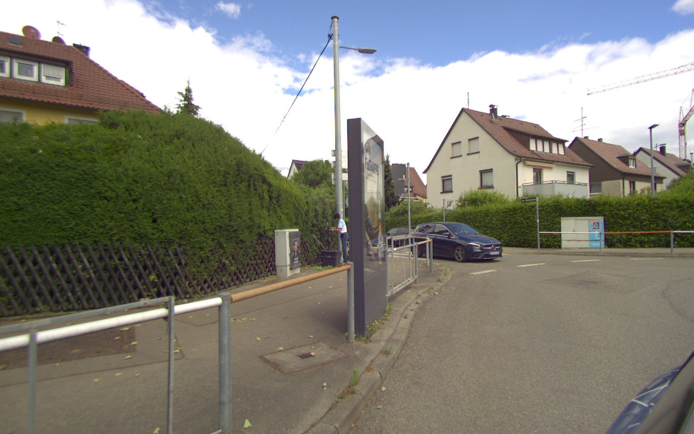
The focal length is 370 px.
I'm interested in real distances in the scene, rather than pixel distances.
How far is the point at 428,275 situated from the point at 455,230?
7.47 meters

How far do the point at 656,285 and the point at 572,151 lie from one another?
29.0 m

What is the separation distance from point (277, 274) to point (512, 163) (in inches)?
961

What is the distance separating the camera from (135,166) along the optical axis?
5577mm

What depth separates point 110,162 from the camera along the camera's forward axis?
17.9ft

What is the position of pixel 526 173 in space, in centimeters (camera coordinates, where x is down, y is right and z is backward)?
(-316, 1362, -2824)

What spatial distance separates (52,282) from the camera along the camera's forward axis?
16.7ft

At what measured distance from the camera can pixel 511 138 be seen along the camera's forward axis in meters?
29.8

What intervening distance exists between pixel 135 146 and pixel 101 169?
640 millimetres

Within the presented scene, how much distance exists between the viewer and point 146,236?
223 inches

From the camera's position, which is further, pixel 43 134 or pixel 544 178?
pixel 544 178

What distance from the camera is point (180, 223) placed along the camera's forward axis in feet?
19.3

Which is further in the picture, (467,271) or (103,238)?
(467,271)

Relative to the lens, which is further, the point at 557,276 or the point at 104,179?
the point at 557,276

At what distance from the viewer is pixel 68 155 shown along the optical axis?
522 cm

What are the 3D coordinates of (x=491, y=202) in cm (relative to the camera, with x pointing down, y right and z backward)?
(-87, 916, -2348)

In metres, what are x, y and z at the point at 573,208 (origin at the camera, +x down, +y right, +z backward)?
(-0.46, 12.25, -20.08)

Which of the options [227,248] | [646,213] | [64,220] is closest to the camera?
[64,220]

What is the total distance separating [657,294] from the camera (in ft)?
25.1

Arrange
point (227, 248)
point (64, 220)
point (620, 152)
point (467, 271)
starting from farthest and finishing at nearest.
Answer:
point (620, 152), point (467, 271), point (227, 248), point (64, 220)

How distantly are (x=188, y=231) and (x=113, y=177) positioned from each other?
1.28 metres

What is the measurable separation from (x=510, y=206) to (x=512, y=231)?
4.75 feet

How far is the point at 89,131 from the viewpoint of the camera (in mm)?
5816
